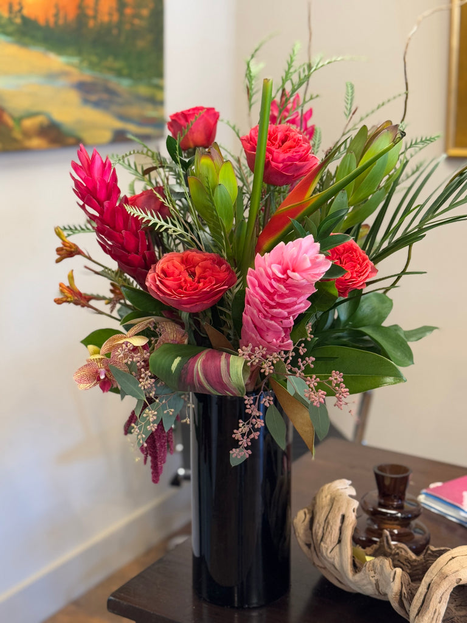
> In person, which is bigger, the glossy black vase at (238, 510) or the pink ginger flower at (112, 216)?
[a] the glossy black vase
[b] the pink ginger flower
a
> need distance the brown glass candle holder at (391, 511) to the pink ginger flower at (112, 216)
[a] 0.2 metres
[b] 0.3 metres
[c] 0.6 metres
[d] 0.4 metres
c
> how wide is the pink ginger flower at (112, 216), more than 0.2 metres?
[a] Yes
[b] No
b
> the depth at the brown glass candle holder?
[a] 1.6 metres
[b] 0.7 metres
a
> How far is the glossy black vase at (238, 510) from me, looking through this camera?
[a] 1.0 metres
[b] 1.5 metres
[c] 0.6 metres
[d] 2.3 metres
b
